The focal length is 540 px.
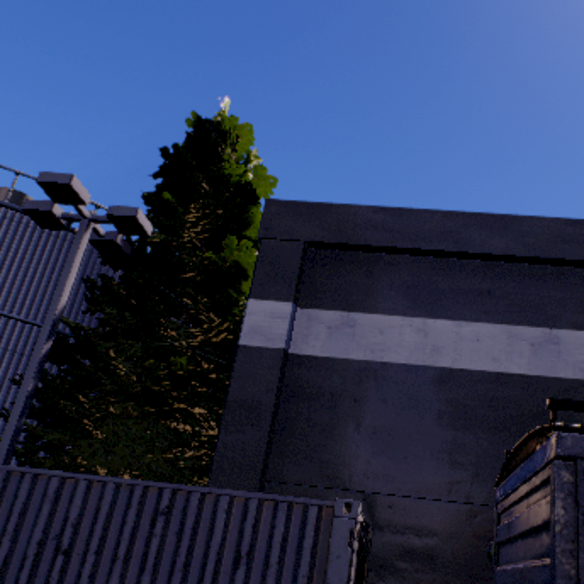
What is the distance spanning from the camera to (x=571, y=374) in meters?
9.54

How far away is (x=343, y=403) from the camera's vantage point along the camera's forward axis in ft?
33.0

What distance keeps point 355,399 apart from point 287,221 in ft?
13.8

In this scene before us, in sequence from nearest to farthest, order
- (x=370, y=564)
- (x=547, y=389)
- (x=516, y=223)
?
(x=370, y=564)
(x=547, y=389)
(x=516, y=223)

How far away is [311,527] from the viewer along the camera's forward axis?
4.68 meters

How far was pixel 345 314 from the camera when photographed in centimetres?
1100

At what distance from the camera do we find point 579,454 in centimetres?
415

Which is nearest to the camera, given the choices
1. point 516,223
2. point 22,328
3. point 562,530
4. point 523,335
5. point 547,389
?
point 562,530

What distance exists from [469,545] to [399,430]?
2348 millimetres

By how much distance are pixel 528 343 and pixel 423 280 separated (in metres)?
2.47

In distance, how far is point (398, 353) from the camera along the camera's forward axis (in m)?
10.4

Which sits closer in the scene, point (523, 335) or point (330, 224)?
point (523, 335)

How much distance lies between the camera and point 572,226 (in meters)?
10.8

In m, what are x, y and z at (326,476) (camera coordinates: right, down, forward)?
(0.65, 3.33, 9.44)

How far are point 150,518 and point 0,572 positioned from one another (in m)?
1.39

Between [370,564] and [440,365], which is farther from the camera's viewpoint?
[440,365]

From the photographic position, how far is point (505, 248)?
10827 millimetres

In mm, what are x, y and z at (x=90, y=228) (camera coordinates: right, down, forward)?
(-4017, -1199, 12207)

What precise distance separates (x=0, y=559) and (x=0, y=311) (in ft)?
38.0

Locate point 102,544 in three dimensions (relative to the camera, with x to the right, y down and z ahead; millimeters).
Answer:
(-1719, 2334, 4992)

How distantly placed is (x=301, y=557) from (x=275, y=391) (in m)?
5.68

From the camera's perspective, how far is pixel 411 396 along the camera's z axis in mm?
9895
